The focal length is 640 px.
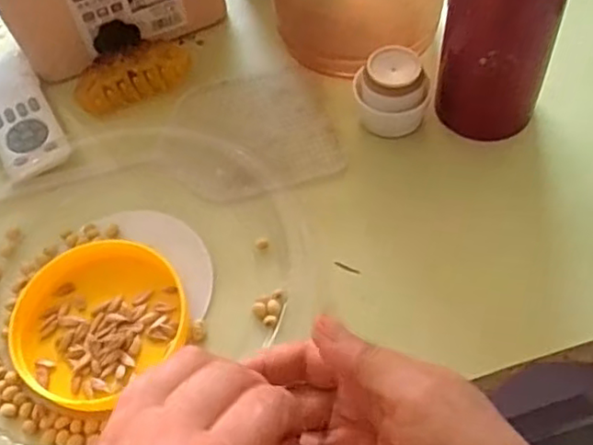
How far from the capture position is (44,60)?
1.612 ft

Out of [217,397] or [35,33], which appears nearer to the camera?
[217,397]

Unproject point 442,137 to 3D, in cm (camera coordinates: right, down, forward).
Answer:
(10.3, -6.0, 45.0)

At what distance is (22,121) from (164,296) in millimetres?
191

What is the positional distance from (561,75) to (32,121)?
1.267ft

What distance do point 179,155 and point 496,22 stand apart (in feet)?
0.74

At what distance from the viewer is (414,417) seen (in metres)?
0.26

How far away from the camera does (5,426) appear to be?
36.3 centimetres

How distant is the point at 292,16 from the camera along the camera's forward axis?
0.50 m

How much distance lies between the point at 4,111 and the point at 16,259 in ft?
0.41

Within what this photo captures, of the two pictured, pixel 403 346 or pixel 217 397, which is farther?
pixel 403 346

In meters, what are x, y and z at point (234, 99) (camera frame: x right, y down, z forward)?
(-0.046, -0.092, 0.482)

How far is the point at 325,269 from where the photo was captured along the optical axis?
0.39 metres

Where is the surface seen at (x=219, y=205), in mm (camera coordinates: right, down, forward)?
(-51, -11, 427)

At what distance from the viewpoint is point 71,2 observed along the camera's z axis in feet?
1.51

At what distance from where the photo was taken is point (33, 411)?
1.192 feet

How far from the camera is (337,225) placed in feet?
1.34

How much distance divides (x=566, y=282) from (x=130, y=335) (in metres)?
0.26

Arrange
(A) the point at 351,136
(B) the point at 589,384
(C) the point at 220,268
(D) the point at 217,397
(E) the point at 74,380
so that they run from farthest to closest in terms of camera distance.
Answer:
(B) the point at 589,384 → (A) the point at 351,136 → (C) the point at 220,268 → (E) the point at 74,380 → (D) the point at 217,397

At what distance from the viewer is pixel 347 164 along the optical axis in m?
0.44

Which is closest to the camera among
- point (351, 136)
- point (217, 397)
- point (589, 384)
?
point (217, 397)

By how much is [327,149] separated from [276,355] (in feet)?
0.58

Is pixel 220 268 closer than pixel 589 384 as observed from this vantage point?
Yes
